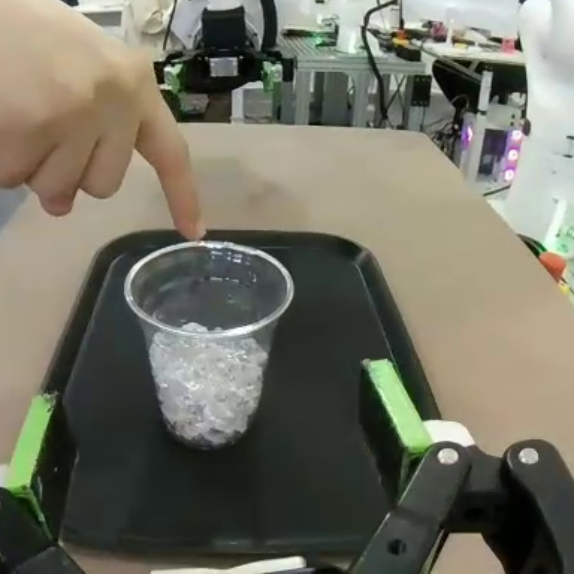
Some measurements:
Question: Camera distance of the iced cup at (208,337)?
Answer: ~26.5 cm

